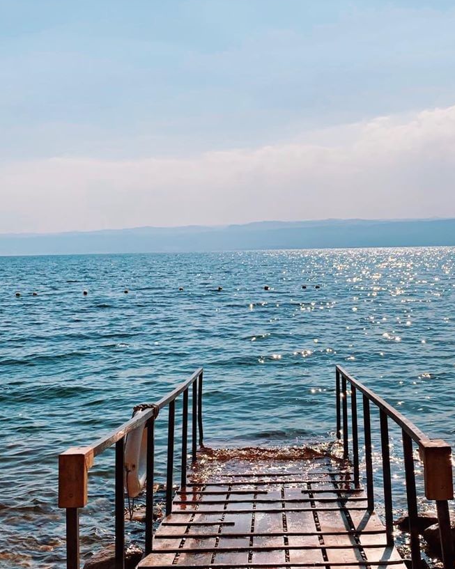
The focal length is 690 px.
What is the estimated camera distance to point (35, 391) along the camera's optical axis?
1880 centimetres

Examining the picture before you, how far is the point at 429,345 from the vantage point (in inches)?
1021

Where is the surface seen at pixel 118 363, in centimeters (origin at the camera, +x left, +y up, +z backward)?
(362, -264, -2328)

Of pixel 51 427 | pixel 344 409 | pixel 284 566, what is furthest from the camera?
pixel 51 427

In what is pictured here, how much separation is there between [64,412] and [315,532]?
11222mm

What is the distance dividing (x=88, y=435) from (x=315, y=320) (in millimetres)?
23463

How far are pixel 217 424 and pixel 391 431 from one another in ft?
12.0

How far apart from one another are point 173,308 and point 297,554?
1521 inches

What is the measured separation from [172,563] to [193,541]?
0.59 m

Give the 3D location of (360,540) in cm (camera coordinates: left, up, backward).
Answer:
(-113, -217, -588)

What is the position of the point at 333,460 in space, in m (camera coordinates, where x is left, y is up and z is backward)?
(-1.61, -2.67, -10.49)

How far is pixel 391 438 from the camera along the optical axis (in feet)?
44.1

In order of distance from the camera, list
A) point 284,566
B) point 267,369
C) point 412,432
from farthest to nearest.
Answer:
point 267,369 > point 284,566 > point 412,432

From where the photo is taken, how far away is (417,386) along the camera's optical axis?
18.4 m

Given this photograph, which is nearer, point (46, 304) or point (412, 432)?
point (412, 432)

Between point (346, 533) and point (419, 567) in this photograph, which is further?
point (346, 533)

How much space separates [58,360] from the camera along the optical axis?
2418 centimetres

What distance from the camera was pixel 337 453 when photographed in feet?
38.5

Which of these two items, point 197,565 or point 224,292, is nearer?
point 197,565

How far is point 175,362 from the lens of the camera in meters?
23.2

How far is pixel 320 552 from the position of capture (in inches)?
222

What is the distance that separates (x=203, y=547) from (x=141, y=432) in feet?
3.70

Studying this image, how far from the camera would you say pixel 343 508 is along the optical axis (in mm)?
6850
